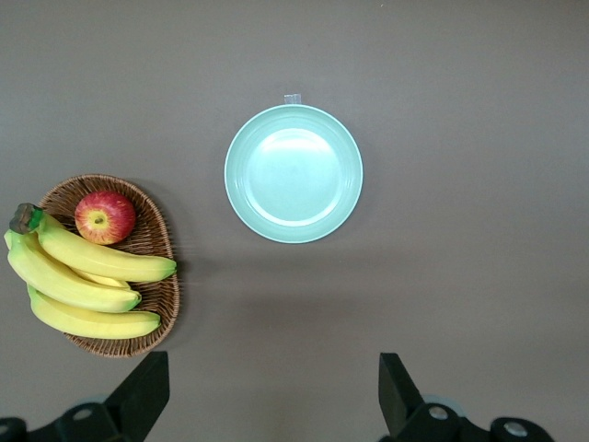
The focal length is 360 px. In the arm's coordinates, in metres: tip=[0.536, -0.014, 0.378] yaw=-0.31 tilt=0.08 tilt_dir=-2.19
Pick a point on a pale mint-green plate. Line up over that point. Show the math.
Pale mint-green plate: at (293, 161)
Spot straight below the gripper: (296, 226)
Error right in the picture ~ -0.003 m
Error up in the picture ~ 0.096 m
Picture right, in the arm's axes = (cos(yaw), sin(yaw)) = (cos(-0.31), sin(-0.31)) = (0.952, -0.305)
Picture up, in the arm's axes = (-sin(yaw), cos(yaw)) = (0.305, 0.952)
Move = error right * picture right + error up * picture up = -0.003 * (0.952, -0.305) + 0.096 * (0.305, 0.952) = (0.026, 0.092) m
Goal = tip + move = (0.536, -0.014) + (0.026, 0.092) = (0.562, 0.078) m
Distance to move = sqrt(0.026**2 + 0.092**2) = 0.096 m
Already lined up (within 0.02 m)? 0.096 >= 0.02, so no
